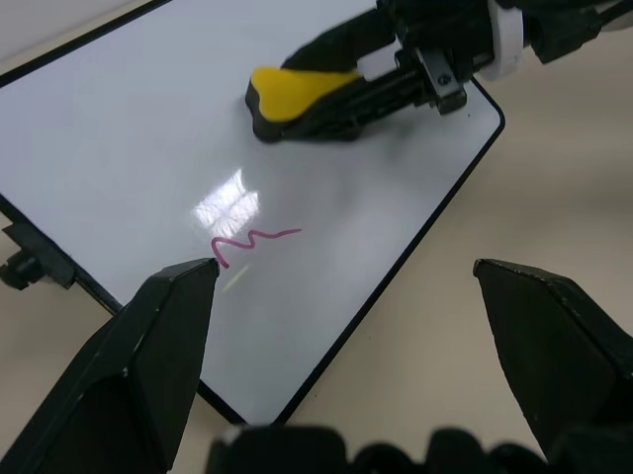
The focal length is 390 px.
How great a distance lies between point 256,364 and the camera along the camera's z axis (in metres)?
0.184

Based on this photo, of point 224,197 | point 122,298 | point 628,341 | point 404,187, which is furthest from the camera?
point 404,187

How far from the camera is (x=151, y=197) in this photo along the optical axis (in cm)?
18.4

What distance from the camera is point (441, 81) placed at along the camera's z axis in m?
0.185

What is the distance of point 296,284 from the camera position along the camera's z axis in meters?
0.201

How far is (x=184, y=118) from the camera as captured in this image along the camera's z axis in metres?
0.199

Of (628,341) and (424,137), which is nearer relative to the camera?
(628,341)

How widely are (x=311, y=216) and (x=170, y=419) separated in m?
0.152

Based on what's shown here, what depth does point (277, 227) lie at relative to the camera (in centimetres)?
20.5

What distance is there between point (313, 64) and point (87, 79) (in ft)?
0.366

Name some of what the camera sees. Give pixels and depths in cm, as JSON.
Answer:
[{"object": "red zigzag", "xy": [252, 242], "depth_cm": 19.8}]

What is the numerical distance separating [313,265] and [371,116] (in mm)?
83

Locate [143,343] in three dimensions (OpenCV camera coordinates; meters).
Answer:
(-0.028, 0.017, 0.063)

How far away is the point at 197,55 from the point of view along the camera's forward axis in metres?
0.209

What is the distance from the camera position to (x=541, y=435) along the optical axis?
75 millimetres

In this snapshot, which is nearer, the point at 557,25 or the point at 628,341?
the point at 628,341

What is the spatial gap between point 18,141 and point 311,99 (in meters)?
0.135

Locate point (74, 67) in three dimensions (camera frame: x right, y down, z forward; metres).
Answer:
(-0.114, -0.083, 0.183)
